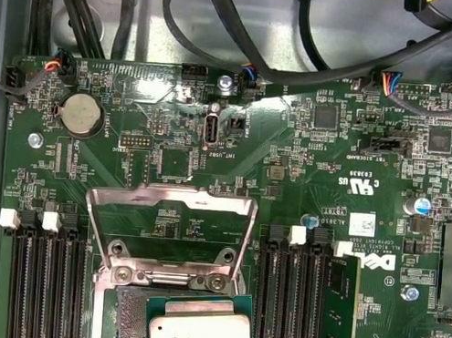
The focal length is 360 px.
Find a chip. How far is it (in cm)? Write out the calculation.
Position in the image: (439, 135)
Endpoints: (438, 152), (441, 128)
Size in the image = √((441 − 438)² + (152 − 128)²) = 24 px
Real size ≈ 1.2 cm
Depth = focal length × real size ÷ size in the image = 360 × 1.2 ÷ 24 = 18.0 cm
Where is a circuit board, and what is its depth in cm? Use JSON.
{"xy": [291, 151], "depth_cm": 18.2}
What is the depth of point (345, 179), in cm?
18.1
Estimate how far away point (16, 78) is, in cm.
17.8
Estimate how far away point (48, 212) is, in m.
0.167
